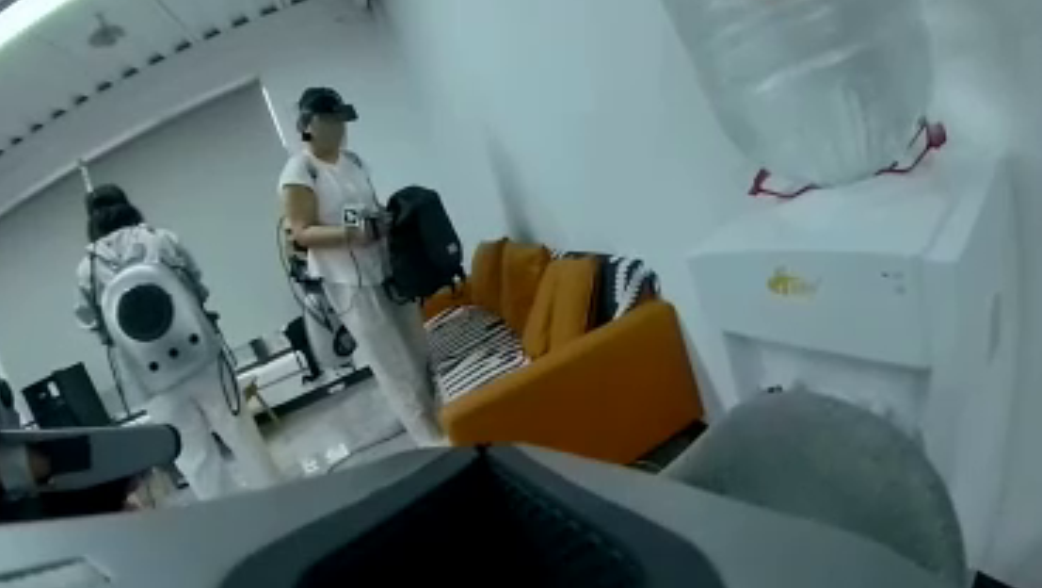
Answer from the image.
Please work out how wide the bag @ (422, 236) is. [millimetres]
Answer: About 267 millimetres.
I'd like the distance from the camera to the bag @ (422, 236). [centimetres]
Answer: Estimated at 156.5 centimetres.
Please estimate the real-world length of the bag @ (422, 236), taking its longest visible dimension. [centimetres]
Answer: Looks like 39.4 centimetres.
